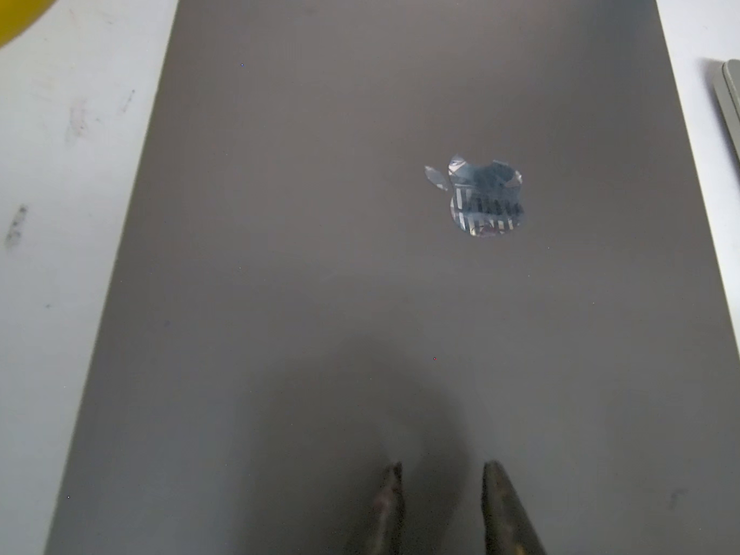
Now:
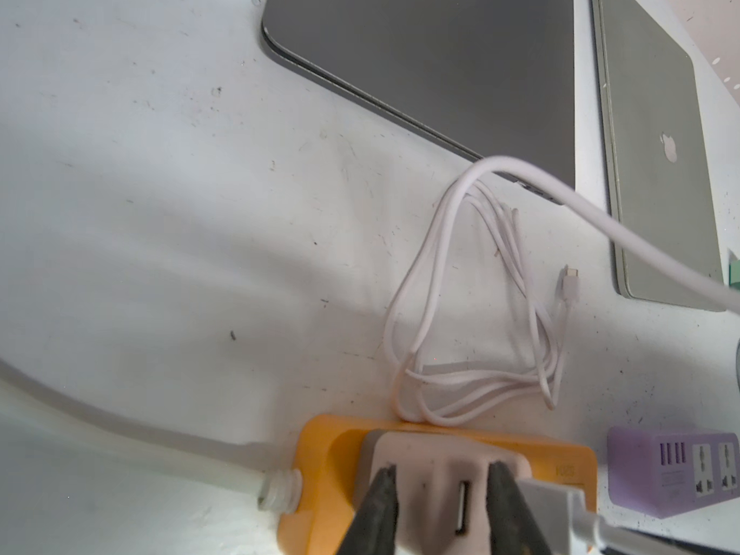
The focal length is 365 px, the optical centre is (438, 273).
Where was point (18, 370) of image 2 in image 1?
out of view
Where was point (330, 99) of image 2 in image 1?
out of view
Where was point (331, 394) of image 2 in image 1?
out of view
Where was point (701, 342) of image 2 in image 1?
out of view
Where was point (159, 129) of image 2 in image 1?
out of view
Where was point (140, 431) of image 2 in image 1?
out of view
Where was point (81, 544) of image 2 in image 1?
out of view
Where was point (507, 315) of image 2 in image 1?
out of view
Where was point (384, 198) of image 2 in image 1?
out of view
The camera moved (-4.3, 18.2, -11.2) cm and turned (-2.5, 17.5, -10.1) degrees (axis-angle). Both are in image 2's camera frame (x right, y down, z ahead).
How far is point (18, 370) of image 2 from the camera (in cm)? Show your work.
Match in image 1: out of view, so can't triangulate
Estimated depth ≈ 10.5 cm
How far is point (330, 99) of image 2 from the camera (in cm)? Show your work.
Match in image 1: out of view, so can't triangulate
Estimated depth ≈ 17.3 cm
